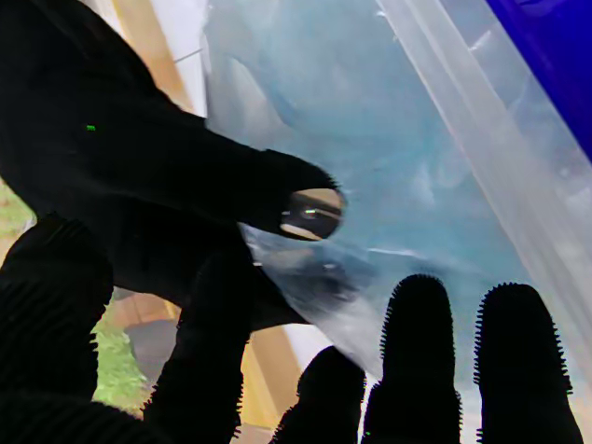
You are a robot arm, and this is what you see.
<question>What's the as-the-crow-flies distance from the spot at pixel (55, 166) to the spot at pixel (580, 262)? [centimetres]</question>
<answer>Straight line: 13.6 centimetres.</answer>
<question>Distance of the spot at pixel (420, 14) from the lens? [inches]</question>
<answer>It's about 5.1 inches away.</answer>
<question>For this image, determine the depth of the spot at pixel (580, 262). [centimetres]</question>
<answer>11.6 centimetres or so.</answer>
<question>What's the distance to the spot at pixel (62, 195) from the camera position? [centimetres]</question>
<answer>Depth: 15.0 centimetres.</answer>
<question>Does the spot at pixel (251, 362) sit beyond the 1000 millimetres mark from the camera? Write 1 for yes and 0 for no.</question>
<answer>0</answer>
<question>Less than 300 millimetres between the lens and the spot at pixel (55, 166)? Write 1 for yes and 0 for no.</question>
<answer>1</answer>
